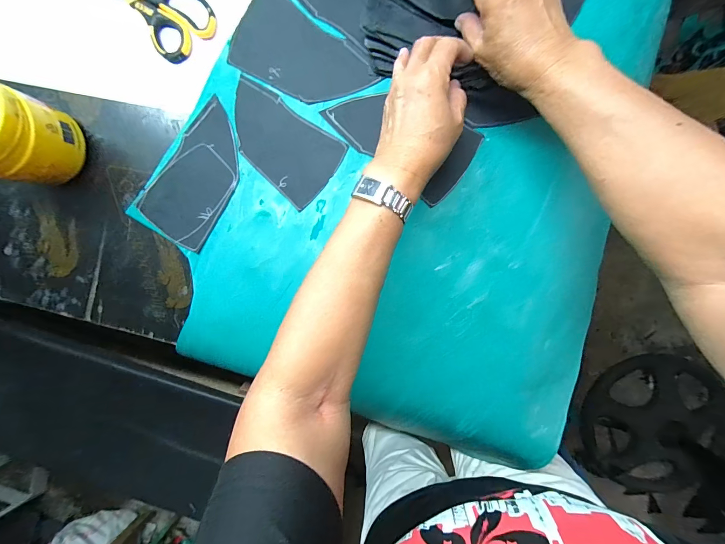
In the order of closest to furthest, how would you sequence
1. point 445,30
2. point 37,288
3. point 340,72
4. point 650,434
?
1. point 445,30
2. point 340,72
3. point 37,288
4. point 650,434

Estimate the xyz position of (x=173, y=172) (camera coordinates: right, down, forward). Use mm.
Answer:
(-229, -121, 386)

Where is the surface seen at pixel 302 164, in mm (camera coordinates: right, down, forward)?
(-73, -131, 387)

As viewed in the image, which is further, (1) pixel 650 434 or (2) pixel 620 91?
(1) pixel 650 434

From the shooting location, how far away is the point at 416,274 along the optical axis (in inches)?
15.11

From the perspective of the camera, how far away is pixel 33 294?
0.41m

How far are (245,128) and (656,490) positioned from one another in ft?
5.20

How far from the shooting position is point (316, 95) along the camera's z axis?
37.9cm

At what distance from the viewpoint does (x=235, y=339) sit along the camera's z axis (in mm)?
402

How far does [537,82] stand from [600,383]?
1.19 metres

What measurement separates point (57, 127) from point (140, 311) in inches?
8.88

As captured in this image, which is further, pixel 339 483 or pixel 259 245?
pixel 259 245

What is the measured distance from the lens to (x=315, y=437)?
8.59 inches

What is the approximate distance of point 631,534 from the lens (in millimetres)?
191

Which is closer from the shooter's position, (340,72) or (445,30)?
(445,30)

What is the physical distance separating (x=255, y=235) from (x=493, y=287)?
29.4cm

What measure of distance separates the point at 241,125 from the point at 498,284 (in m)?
0.36

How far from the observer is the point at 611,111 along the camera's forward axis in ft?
0.79

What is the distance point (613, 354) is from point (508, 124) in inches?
42.49

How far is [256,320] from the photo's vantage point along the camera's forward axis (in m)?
0.39

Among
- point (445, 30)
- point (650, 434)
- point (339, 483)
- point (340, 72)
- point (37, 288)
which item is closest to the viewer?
point (339, 483)

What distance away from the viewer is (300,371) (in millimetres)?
229

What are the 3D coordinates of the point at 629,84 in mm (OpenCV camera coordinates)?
(204, -142, 242)
